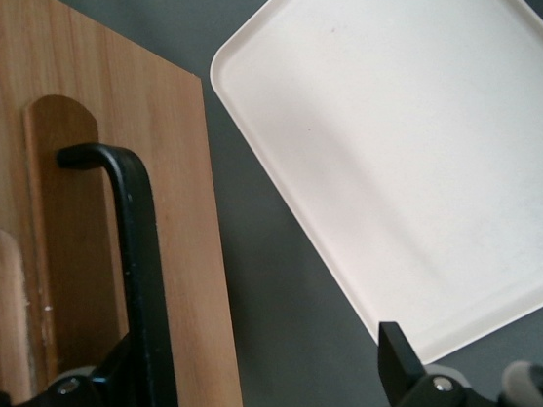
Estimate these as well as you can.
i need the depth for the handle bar 12.3 cm.
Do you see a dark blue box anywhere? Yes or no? No.
